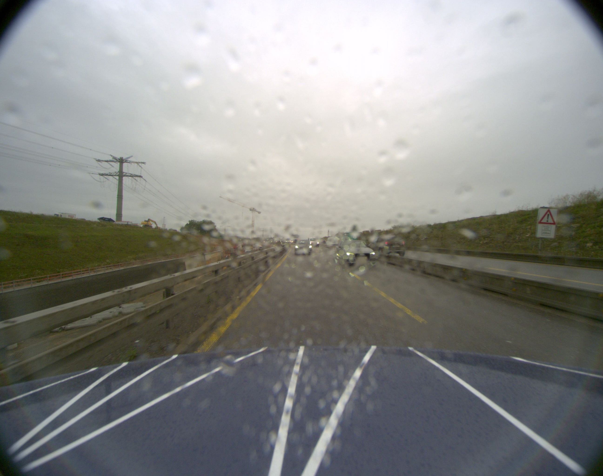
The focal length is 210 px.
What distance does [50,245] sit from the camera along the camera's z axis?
137ft

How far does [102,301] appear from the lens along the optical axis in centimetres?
4122

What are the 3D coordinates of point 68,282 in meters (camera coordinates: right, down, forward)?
(-39.84, 7.23, 36.05)

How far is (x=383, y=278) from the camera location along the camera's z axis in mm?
8503

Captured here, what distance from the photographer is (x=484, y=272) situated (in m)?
9.29

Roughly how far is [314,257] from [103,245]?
6057 cm

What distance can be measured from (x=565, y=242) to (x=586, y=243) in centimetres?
131

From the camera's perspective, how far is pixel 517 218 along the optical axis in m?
23.8

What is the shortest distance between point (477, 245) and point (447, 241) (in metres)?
6.32

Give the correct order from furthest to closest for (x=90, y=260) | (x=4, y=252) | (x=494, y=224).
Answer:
(x=90, y=260) > (x=4, y=252) > (x=494, y=224)

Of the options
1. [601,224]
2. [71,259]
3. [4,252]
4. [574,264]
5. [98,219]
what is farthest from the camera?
[98,219]

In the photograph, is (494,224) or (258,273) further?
(494,224)

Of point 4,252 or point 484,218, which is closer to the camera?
point 484,218

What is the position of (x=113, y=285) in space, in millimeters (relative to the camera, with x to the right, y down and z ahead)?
(-39506, 9462, 44295)

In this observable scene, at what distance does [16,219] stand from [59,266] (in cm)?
2001

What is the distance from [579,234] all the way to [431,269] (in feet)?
58.1

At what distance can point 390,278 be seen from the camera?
8444mm

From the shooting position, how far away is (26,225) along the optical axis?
140 ft

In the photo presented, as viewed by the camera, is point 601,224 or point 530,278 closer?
point 530,278

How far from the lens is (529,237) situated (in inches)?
763

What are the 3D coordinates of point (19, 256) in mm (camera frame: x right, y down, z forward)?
(-47701, 2626, 35678)

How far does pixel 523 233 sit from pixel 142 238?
86974mm

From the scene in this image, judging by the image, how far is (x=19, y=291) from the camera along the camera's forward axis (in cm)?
2990
